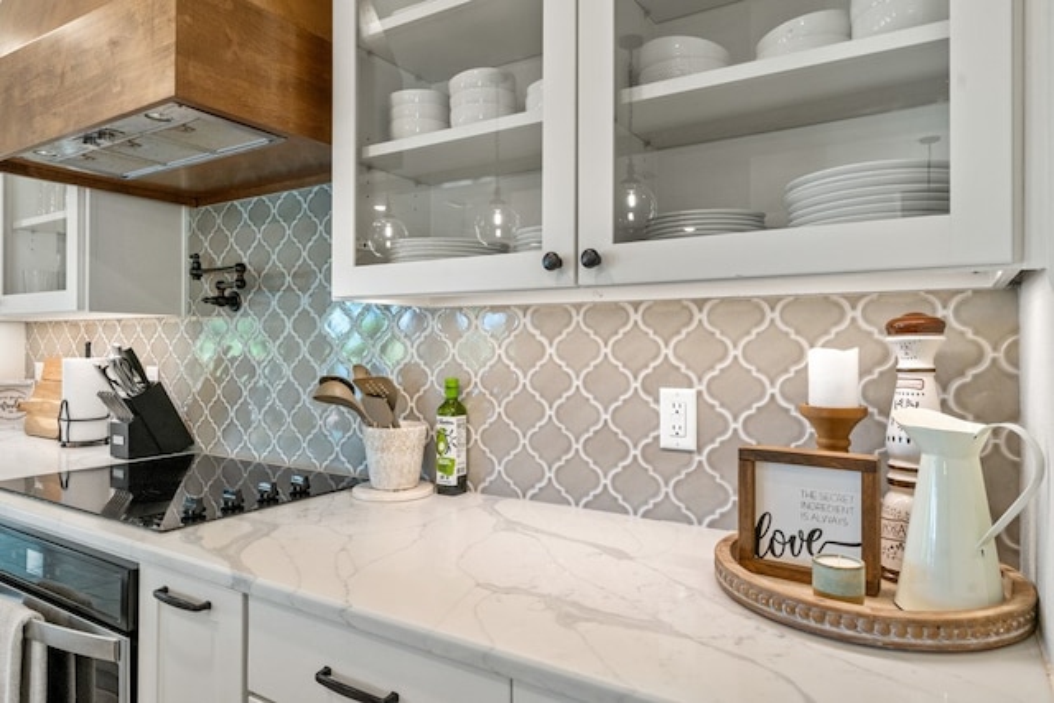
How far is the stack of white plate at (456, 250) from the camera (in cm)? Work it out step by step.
Edges: (389, 252), (508, 244)
True span ≈ 23.2 cm
Span in the image = √((508 − 389)² + (252 − 244)²) = 119 px
Focal length ≈ 660 px
Distance = focal length × true span / span in the image = 660 × 23.2 / 119 = 128.7 cm
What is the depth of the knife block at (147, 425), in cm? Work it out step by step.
Edges: (109, 438), (194, 439)
True span ≈ 26.8 cm
Span in the image = √((194 − 109)² + (439 − 438)²) = 85 px
Distance = focal length × true span / span in the image = 660 × 26.8 / 85 = 208.1 cm
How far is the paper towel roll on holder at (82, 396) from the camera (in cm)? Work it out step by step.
Edges: (86, 357), (82, 445)
True span ≈ 30.0 cm
Span in the image = √((86 − 82)² + (445 − 357)²) = 88 px
Distance = focal length × true span / span in the image = 660 × 30.0 / 88 = 225.0 cm
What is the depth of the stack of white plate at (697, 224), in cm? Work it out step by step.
Edges: (645, 227), (765, 217)
True span ≈ 18.5 cm
Span in the image = √((765 − 645)² + (227 − 217)²) = 120 px
Distance = focal length × true span / span in the image = 660 × 18.5 / 120 = 101.8 cm
